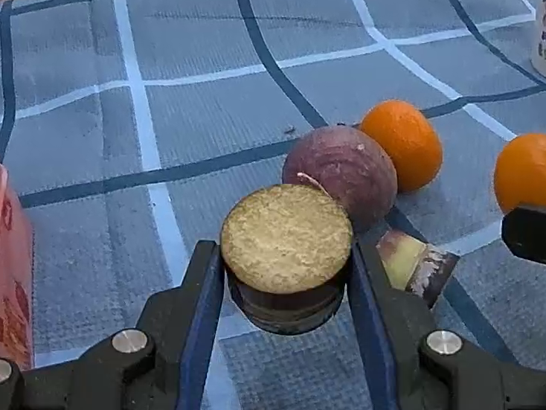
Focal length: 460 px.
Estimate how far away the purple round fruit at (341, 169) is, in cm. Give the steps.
True size ≈ 4.9 cm
Edge pixels: (298, 140), (393, 204)
Size in the image = √((393 - 298)² + (204 - 140)²) = 115 px
Depth = focal length × true size / size in the image = 460 × 4.9 / 115 = 19.6 cm
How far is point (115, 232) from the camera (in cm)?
21.0
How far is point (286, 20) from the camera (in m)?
0.387
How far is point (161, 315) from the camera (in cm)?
8.8
